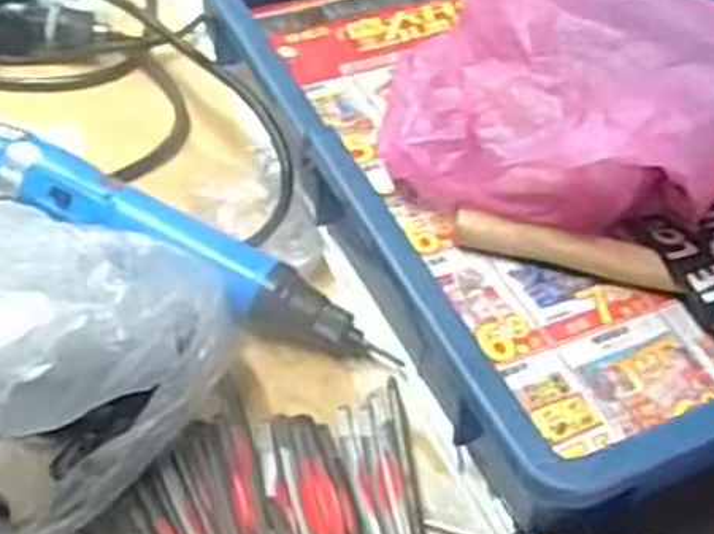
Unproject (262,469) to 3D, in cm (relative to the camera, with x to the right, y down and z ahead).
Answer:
(-4.1, 8.8, 47.2)

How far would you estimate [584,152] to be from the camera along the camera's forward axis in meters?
0.505

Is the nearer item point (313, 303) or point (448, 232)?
point (313, 303)

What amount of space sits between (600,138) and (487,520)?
0.182m

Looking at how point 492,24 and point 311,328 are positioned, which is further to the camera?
point 492,24

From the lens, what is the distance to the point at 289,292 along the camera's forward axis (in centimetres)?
51.2

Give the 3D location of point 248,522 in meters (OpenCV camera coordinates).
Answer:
(-0.045, 0.105, 0.449)

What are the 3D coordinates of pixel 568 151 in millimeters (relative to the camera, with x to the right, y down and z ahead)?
(101, -55, 509)

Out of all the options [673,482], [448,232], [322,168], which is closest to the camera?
[673,482]

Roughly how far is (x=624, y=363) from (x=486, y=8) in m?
0.205

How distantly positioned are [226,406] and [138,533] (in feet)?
0.234

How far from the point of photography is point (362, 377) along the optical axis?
1.679 feet

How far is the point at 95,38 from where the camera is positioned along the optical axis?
0.655 m

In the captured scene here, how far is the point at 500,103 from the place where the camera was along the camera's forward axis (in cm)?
53.4

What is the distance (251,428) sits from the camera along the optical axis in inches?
19.26

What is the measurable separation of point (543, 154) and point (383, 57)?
18.5 centimetres

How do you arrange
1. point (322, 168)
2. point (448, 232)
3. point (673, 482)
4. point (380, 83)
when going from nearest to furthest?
point (673, 482)
point (322, 168)
point (448, 232)
point (380, 83)

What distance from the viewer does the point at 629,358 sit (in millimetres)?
521

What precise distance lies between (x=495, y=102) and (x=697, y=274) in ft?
0.429

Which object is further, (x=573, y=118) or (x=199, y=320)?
(x=573, y=118)

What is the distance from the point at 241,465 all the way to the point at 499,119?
0.685 feet

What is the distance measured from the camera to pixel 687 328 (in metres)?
0.535

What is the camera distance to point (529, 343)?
0.522 metres
